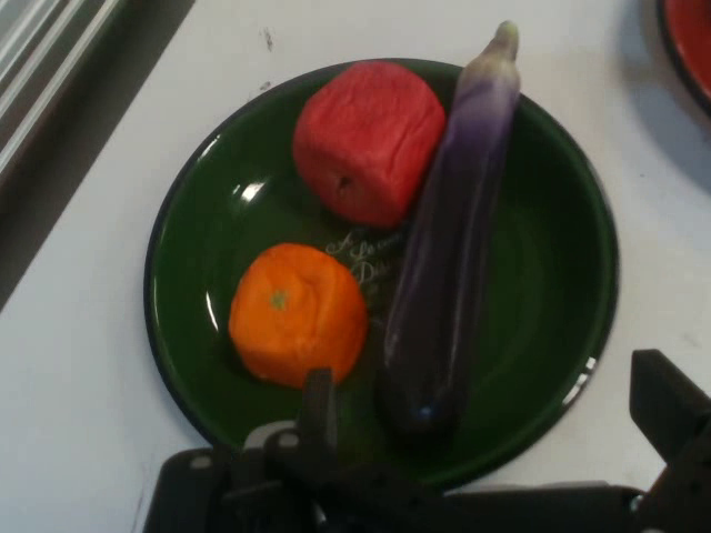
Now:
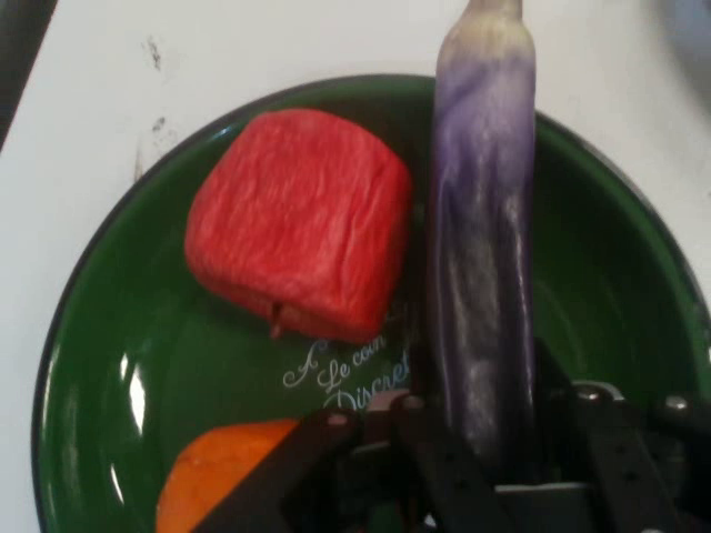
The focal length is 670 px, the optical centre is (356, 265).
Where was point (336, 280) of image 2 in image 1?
[390, 163]
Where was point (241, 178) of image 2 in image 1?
[343, 92]
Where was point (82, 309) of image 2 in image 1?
[199, 173]
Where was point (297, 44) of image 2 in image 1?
[375, 47]
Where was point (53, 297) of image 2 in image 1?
[165, 174]
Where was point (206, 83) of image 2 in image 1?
[306, 59]
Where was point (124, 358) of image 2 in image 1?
[216, 216]
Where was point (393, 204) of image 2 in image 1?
[433, 131]
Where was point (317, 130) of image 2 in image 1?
[396, 74]
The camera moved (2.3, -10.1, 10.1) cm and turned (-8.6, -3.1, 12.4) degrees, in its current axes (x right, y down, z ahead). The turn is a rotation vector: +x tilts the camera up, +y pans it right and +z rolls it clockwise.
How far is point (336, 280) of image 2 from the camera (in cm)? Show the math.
Same point in image 1: (390, 163)
Lens distortion: small
With the camera's turn undone = (390, 163) rotated by (8.6, 3.1, -12.4) degrees = (393, 48)
Parallax in y = 48 - 280 = -232 px
Pixels from centre = 48 - 265 = -217 px
Depth = (focal length * move down - pixels from centre * move ahead) / parallax = (670 * (-10.1) - (-217) * 10.1) / (-232) = (-6767 - (-2191.7)) / (-232) = -4575.3 / (-232) = 19.7 cm
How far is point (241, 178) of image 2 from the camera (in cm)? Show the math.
Same point in image 1: (343, 92)
Lens distortion: small
With the camera's turn undone = (343, 92) rotated by (8.6, 3.1, -12.4) degrees = (329, -16)
Parallax in y = -16 - 178 = -194 px
Pixels from centre = -16 - 265 = -281 px
Depth = (focal length * move down - pixels from centre * move ahead) / parallax = (670 * (-10.1) - (-281) * 10.1) / (-194) = (-6767 - (-2838.1)) / (-194) = -3928.9 / (-194) = 20.3 cm
